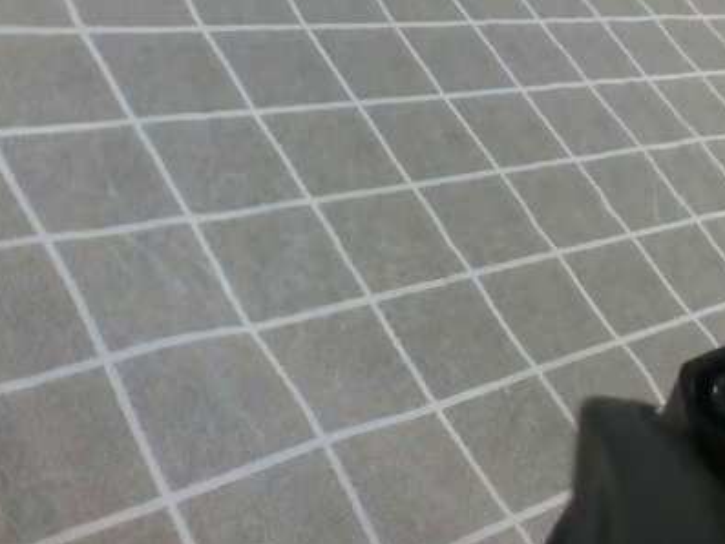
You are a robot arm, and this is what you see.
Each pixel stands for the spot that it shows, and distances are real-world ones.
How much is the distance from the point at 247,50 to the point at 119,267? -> approximately 0.117 metres
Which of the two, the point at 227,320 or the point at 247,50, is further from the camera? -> the point at 247,50
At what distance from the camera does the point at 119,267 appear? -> approximately 0.294 metres
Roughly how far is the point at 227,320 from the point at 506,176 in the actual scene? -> approximately 0.152 metres
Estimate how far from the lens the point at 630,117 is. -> approximately 0.490 metres
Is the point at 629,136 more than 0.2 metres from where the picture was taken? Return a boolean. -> true
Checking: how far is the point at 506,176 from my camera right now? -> approximately 0.415 metres
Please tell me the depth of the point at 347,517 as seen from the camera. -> approximately 0.285 metres
